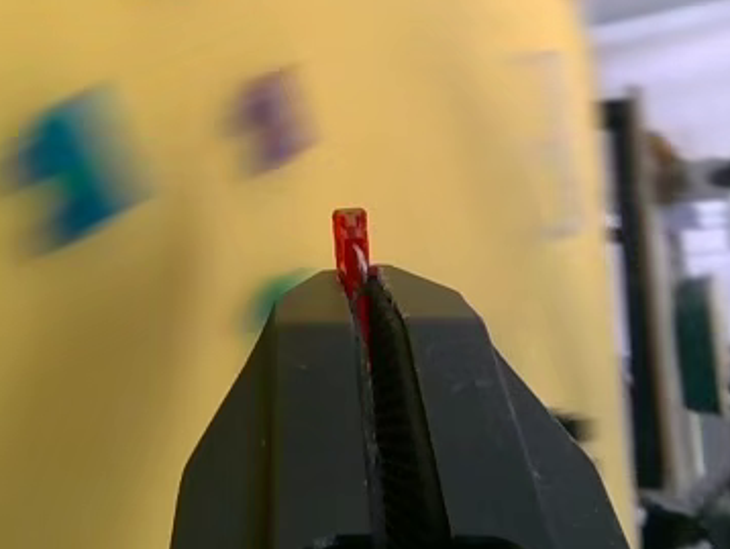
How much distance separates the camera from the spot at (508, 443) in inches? 2.7 inches
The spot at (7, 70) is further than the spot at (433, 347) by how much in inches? 1.6 inches
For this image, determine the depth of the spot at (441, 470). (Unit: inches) 2.6 inches
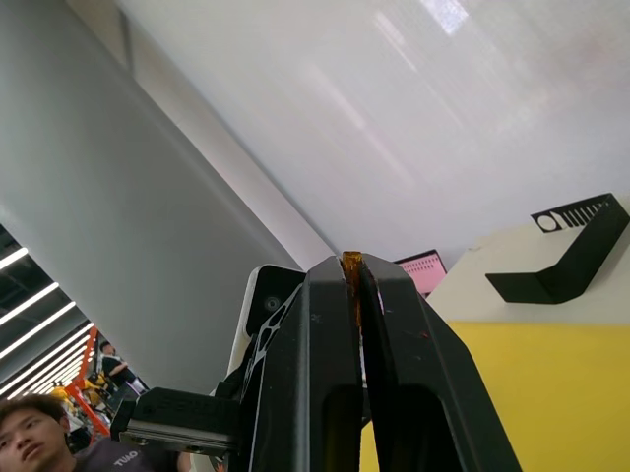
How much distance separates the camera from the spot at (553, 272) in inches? 20.5 inches
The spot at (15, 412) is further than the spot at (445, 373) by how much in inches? 35.3 inches
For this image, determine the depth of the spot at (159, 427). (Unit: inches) 5.0 inches
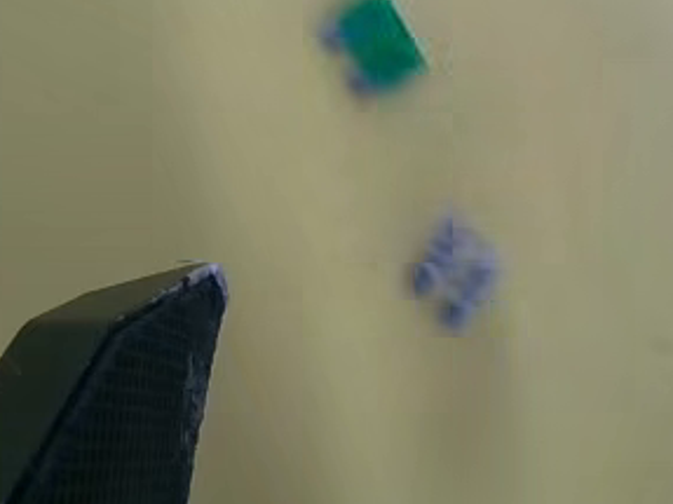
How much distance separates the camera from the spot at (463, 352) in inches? 7.0 inches
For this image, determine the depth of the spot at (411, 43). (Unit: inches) 6.8 inches
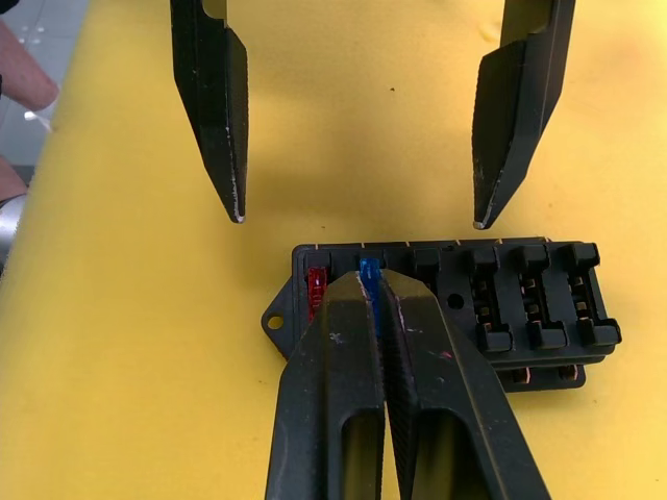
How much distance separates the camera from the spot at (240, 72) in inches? 4.3 inches
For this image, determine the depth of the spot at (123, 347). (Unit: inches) 5.1 inches
